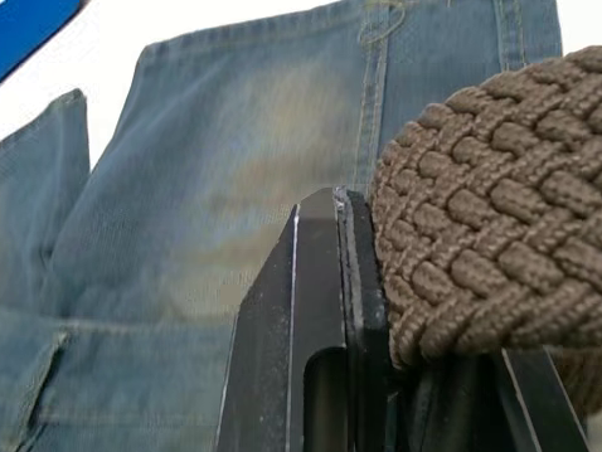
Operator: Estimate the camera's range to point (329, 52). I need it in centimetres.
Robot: about 28.3cm
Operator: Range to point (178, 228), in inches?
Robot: about 11.1in
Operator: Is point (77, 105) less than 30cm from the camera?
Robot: no
